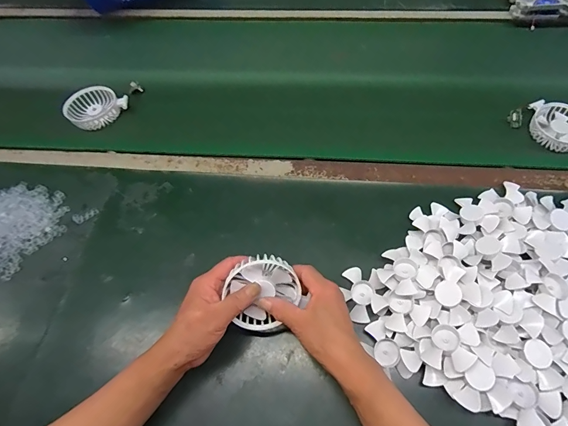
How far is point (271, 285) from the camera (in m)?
0.392
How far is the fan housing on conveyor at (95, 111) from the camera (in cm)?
65.0
